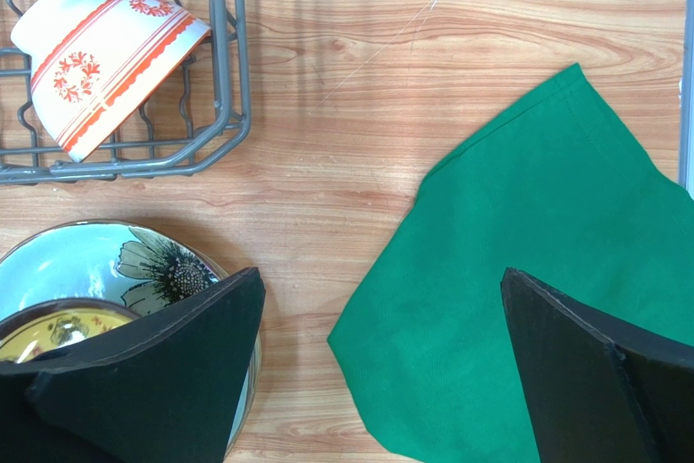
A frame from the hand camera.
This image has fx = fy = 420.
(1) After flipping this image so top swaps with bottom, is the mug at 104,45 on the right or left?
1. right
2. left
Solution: 2
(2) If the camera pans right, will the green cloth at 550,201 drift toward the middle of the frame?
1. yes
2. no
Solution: 1
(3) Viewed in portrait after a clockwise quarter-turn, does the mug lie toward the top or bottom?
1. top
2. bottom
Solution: 1
